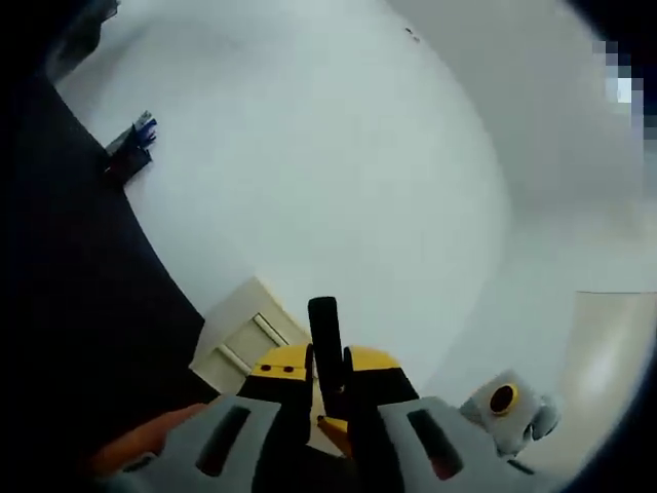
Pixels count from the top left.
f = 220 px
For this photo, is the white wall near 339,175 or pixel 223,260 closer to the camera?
Pixel 223,260.
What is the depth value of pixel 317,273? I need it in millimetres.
Roughly 493 mm.
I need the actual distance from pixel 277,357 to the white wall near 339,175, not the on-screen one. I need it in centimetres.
Roughly 48.9 cm.
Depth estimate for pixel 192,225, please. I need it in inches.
Roughly 14.8 in.
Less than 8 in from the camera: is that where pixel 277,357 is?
Yes.
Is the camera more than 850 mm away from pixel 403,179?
No.
